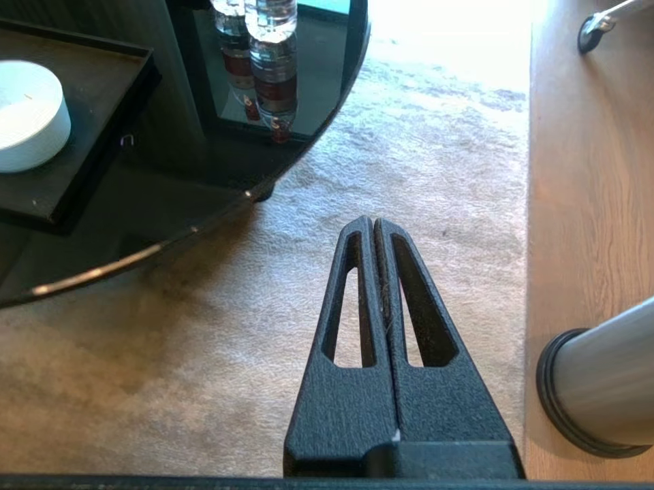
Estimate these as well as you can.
Input: The point at (210, 461) or the wood floor at (616, 170), which one's closer? Reply in plain English.
Output: the point at (210, 461)
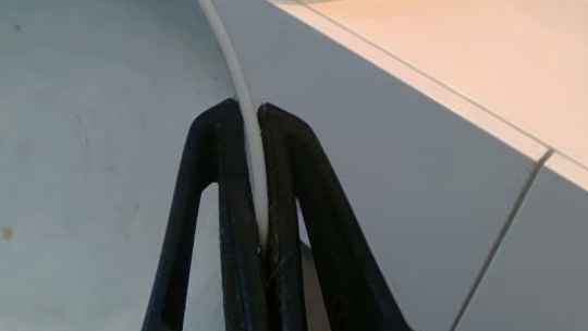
Input: The point at (329, 99) or the point at (479, 138), which one's closer? Reply in plain English.
Output: the point at (479, 138)
